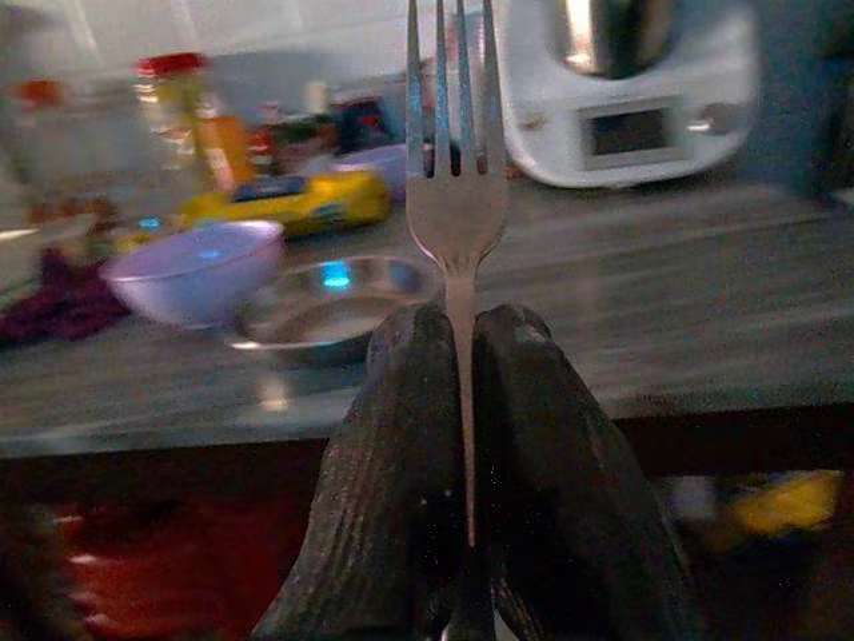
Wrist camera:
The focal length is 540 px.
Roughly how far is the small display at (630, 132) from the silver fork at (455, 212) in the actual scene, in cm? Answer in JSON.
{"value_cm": 55.8}

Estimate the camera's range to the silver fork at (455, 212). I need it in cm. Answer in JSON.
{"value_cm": 11.3}

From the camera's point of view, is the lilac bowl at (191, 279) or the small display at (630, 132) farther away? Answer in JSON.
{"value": "small display"}

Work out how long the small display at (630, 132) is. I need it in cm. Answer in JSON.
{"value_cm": 7.8}

